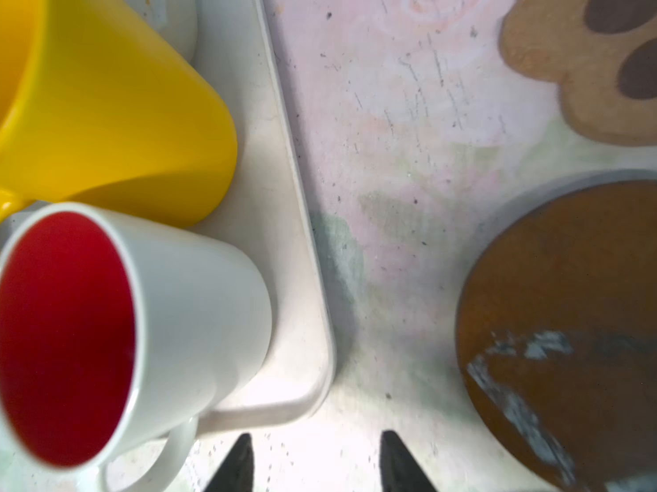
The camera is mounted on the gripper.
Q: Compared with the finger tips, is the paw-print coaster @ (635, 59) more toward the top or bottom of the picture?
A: top
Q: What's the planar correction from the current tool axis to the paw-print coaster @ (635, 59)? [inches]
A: right by 4.8 in, up by 4.2 in
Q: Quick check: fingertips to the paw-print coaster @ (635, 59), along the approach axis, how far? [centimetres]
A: approximately 7.5 cm
